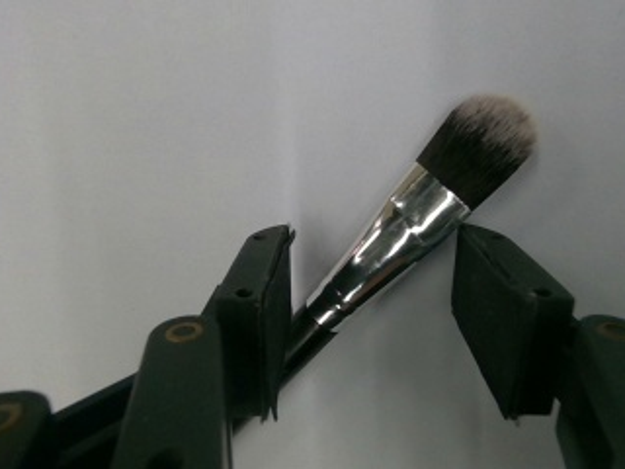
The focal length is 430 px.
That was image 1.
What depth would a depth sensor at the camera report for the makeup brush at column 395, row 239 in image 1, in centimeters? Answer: 10.2
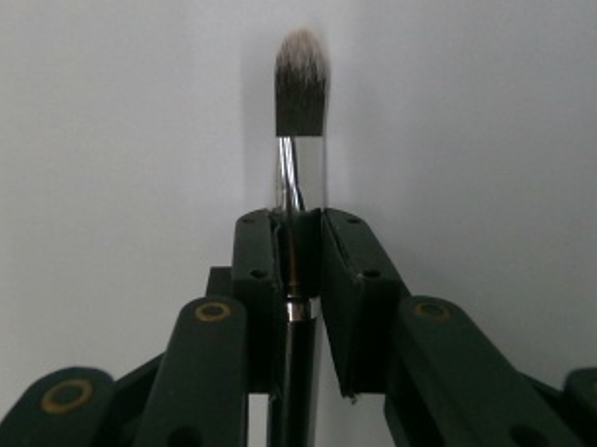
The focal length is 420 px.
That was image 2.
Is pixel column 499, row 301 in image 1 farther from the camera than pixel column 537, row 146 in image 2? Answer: no
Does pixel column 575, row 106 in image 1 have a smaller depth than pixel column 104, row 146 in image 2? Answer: yes
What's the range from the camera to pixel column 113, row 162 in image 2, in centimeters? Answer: 11.8
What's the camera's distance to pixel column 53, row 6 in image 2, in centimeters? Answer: 11.1
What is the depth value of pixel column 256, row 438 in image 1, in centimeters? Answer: 13.2
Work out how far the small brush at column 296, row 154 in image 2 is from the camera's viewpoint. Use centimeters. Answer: 9.4
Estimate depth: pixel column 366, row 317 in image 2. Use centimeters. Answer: 7.5
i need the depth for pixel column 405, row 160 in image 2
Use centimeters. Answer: 10.7
